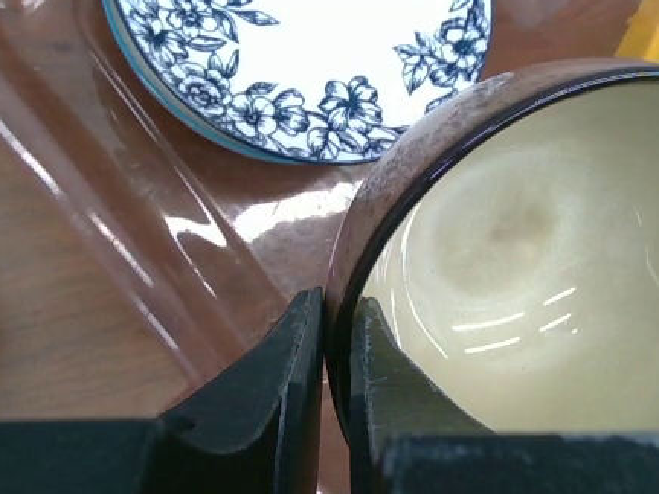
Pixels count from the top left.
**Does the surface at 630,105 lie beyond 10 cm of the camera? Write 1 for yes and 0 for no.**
1

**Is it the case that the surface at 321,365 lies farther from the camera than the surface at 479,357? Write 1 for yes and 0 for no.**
0

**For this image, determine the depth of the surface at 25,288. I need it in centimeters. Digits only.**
33.7

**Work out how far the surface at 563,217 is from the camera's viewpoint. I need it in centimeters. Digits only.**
18.8

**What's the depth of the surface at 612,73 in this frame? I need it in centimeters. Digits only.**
11.6

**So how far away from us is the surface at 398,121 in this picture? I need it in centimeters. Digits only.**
33.2

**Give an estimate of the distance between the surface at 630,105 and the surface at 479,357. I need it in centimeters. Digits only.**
9.0

